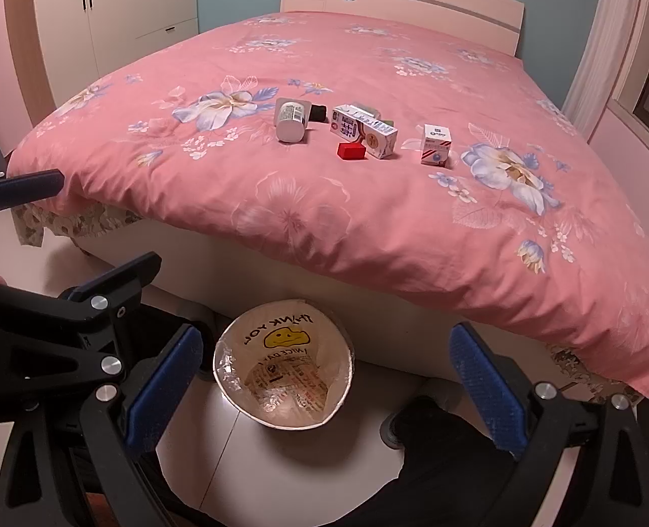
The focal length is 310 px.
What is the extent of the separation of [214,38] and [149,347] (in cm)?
130.5

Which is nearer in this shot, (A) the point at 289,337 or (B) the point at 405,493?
(B) the point at 405,493

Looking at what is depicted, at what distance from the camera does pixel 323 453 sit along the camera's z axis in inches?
25.87

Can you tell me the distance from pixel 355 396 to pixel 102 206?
0.761m

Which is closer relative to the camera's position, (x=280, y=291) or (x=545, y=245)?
(x=545, y=245)

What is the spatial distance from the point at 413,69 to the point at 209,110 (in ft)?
2.370

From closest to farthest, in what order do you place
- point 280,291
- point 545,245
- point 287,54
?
point 545,245 < point 280,291 < point 287,54

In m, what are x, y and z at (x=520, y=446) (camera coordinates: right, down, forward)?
(0.053, 0.051, 0.060)

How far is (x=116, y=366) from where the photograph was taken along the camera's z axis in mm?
76

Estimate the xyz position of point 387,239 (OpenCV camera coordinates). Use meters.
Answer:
(0.076, -0.029, 0.364)

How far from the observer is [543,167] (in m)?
0.531

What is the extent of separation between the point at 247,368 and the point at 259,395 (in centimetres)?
9.2

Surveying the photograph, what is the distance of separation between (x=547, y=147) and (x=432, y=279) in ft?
1.970

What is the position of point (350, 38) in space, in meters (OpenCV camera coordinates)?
(0.118, -1.013, 1.124)

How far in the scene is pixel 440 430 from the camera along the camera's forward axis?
0.434 metres

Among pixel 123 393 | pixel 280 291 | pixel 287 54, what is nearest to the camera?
pixel 123 393

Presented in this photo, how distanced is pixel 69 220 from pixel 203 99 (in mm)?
456

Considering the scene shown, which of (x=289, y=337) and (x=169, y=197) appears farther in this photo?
(x=289, y=337)

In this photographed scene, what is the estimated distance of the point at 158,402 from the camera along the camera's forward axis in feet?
0.255

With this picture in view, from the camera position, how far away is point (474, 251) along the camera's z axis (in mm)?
352

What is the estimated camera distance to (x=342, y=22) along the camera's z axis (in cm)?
146.2

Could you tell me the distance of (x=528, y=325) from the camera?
0.354 m

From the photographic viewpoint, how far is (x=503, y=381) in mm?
77
